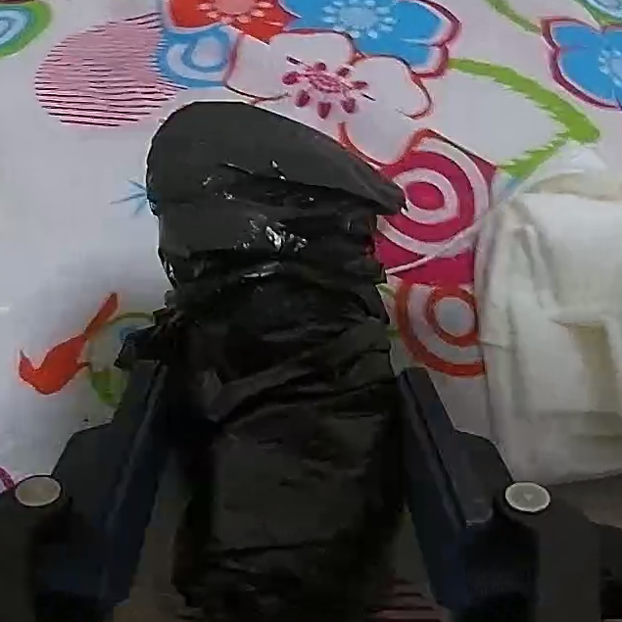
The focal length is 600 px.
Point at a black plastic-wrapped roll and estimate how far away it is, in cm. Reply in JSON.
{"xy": [272, 334], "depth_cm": 10.6}
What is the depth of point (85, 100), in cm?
19.0
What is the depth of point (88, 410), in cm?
12.3
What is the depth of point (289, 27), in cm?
21.6
